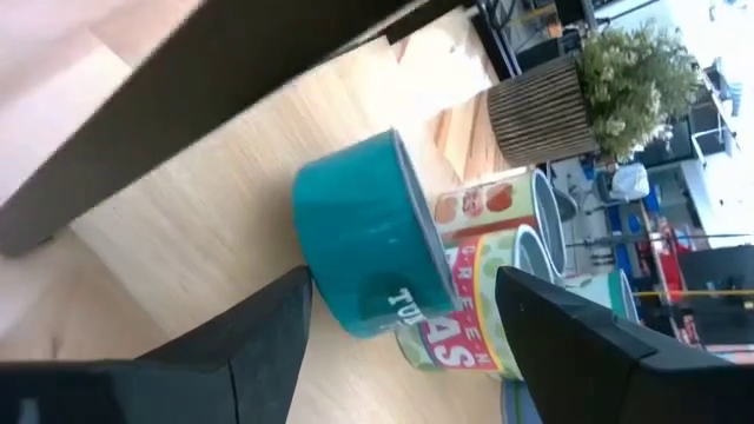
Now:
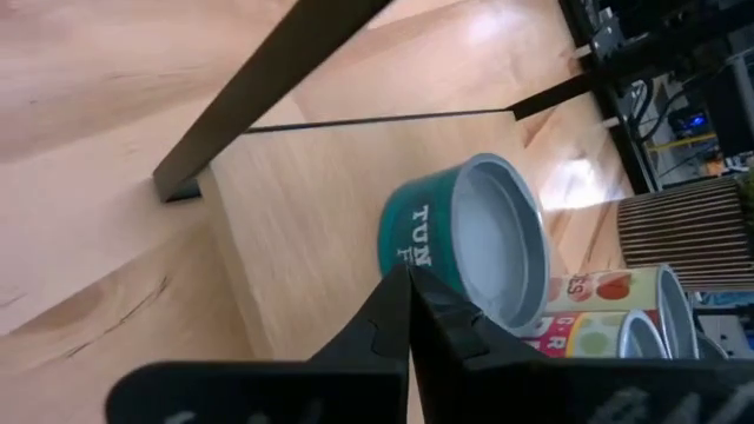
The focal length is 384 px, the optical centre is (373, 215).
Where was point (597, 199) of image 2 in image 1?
[471, 94]
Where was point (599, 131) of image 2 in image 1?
[462, 22]
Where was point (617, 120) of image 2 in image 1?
[477, 9]
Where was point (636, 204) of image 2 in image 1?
[502, 91]
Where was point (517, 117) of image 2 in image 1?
[391, 41]
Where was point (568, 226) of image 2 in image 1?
[450, 127]
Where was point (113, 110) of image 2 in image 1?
out of view
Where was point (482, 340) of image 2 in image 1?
on the gripper
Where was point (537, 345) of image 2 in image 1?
[452, 278]
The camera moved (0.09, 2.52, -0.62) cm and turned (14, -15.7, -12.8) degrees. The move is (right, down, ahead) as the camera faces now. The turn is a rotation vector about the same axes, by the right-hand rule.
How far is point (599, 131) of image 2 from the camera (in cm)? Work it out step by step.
Match in image 1: (462, 22)
Lens distortion: small
Corrected for the turn = (462, 22) rotated by (-14, 15.7, 12.8) degrees = (603, 149)
Parallax in y = 149 - 131 = 18 px
Pixels from centre = 149 - 215 = -66 px
Depth = (focal length * move down - pixels from centre * move ahead) / parallax = (384 * 2.52 - (-66) * (-0.62)) / 18 = (967.68 - 40.92) / 18 = 926.76 / 18 = 51.5 cm
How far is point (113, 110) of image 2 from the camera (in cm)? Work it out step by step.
Match in image 1: out of view, so can't triangulate
Depth ~ 12.5 cm
